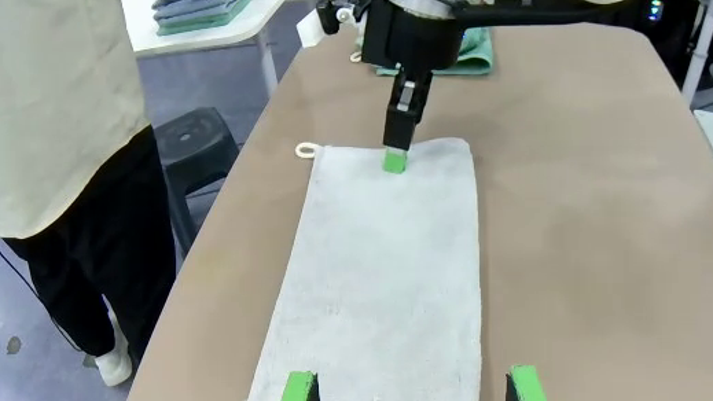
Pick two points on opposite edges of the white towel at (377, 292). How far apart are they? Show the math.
True size ≈ 17.8 cm
Endpoints: (281, 288), (480, 297)
Apparent size = √((480 − 281)² + (297 − 288)²) = 199 px
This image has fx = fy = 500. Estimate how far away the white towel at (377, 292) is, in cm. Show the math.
Depth = focal length × true size ÷ apparent size = 500 × 17.8 ÷ 199 = 44.7 cm
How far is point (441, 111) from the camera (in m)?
0.61
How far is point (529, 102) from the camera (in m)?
0.63
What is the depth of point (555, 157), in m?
0.55
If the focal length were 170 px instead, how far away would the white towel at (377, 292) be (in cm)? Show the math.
Depth = focal length × true size ÷ apparent size = 170 × 17.8 ÷ 199 = 15.2 cm
